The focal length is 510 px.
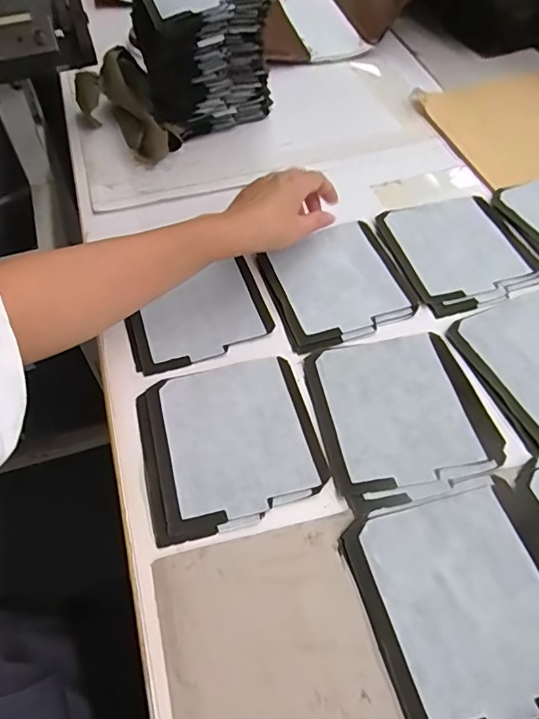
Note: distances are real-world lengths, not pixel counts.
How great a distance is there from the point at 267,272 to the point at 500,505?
28.0 centimetres

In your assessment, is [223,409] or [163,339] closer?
[223,409]

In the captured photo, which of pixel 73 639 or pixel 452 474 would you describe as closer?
pixel 452 474

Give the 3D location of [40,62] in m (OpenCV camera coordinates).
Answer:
(-0.266, -0.344, 0.581)

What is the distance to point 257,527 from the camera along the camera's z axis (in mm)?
368

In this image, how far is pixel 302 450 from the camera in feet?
1.325

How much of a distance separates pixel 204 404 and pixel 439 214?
13.44 inches

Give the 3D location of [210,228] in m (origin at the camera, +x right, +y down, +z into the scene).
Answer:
(-0.051, -0.112, 0.437)

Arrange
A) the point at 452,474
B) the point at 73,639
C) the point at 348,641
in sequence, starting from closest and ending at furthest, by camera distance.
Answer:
the point at 348,641
the point at 452,474
the point at 73,639

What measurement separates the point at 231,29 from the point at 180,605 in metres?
0.592

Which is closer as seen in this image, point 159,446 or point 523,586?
point 523,586

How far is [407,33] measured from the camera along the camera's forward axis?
0.785 m

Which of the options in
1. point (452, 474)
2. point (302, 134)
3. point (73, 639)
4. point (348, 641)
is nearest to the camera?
point (348, 641)

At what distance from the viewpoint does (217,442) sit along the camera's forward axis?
1.328 ft

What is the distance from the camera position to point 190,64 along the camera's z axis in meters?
0.591

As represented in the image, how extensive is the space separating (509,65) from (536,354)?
51.5 centimetres

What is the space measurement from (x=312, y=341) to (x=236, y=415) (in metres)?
0.104

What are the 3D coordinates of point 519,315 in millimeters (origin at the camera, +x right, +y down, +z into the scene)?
(230, -40, 487)

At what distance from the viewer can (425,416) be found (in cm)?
42.5

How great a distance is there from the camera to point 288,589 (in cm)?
34.1

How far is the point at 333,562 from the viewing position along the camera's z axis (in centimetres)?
35.5

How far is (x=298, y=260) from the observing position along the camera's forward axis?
0.515m

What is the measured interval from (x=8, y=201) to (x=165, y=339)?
4.039ft
